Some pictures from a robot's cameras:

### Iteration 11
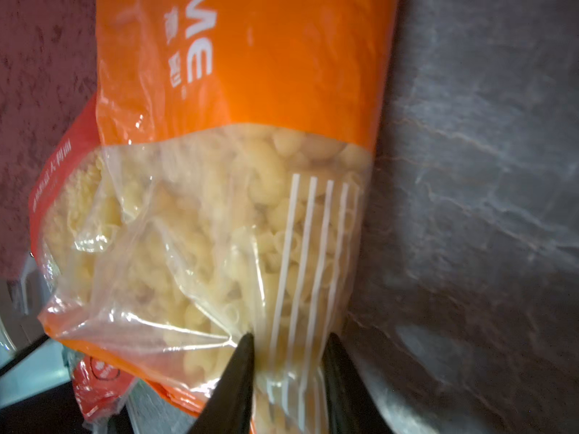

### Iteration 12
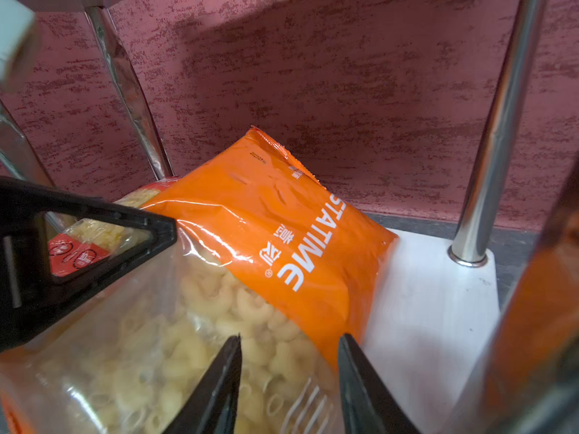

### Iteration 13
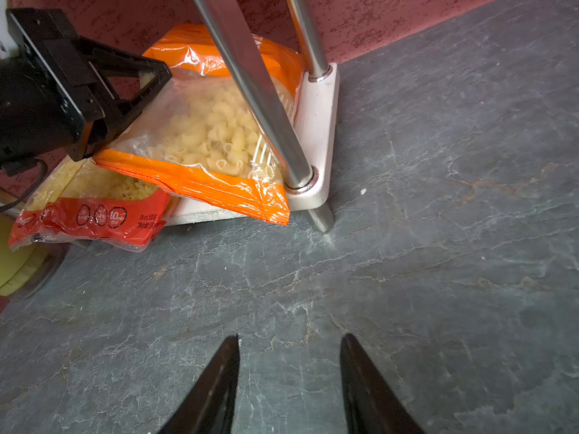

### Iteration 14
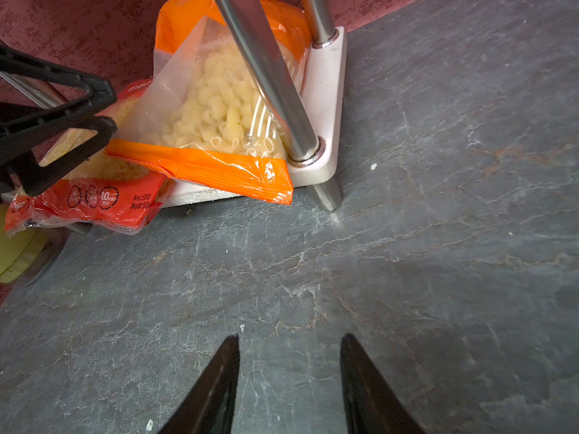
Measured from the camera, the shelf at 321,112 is 0.203 m away.
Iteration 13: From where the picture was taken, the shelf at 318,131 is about 0.233 m away.
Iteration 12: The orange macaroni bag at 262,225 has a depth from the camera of 0.159 m.
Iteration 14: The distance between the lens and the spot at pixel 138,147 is 0.195 m.
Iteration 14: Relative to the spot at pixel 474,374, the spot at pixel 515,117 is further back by 0.062 m.
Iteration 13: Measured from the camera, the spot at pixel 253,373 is 0.203 m away.
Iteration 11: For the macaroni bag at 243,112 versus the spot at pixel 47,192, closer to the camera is the macaroni bag at 243,112.
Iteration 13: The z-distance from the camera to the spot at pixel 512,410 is 0.137 m.
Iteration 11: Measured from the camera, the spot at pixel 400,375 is 0.101 m away.
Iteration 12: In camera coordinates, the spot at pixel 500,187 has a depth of 0.186 m.
